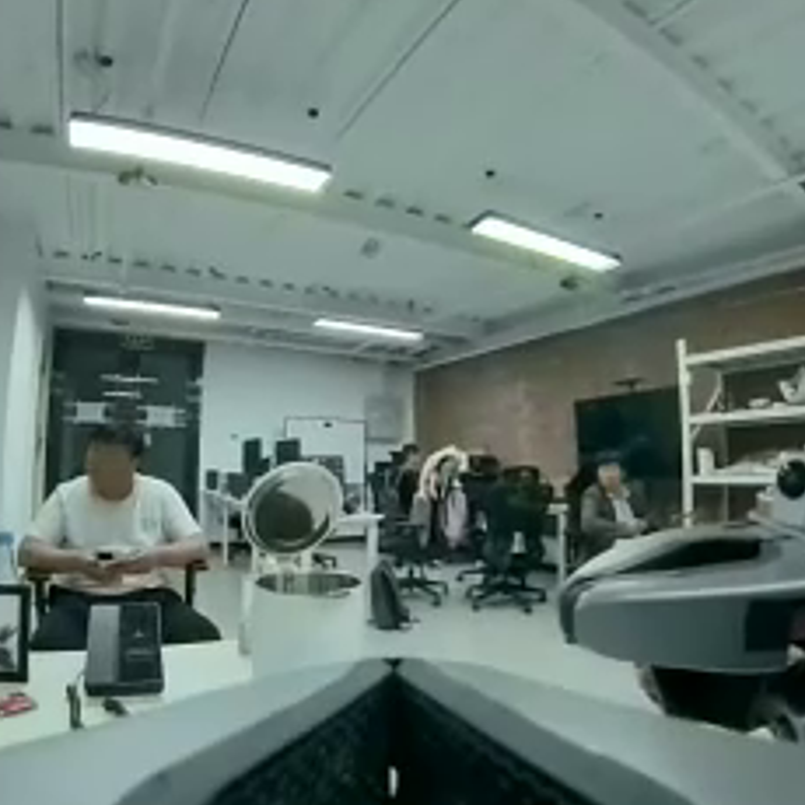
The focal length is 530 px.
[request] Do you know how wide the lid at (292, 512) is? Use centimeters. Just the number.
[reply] 12.8
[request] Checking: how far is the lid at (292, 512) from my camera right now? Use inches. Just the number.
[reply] 25.7
